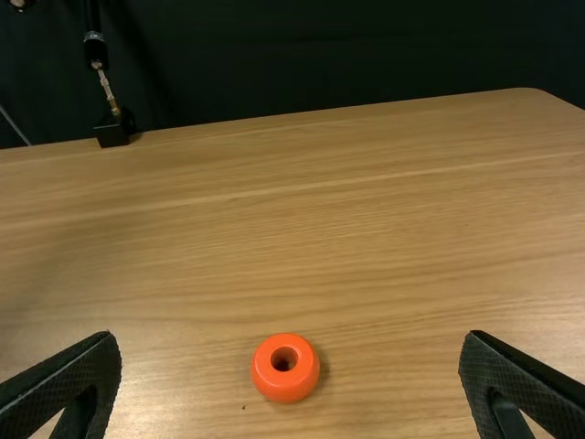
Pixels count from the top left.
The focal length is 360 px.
**Pixel (159,119) and pixel (31,161): which is further from the camera?
[1] pixel (159,119)
[2] pixel (31,161)**
1

**how far away is pixel (436,174) from the camera in this shot
[1] 41.0 cm
[2] 57.6 cm**
1

**Between pixel (406,55) and pixel (450,329), what's closest to the camera?
[1] pixel (450,329)
[2] pixel (406,55)**
1

**How far away does pixel (514,210) sit from the point where this was shot?
[1] 148.4 cm
[2] 34.6 cm
[3] 307.1 cm
[4] 71.7 cm**
2

**How far would I have to move to get from pixel (436,174) to pixel (406,55) in a straight line?
[1] 32.5 cm
[2] 21.3 cm**
1

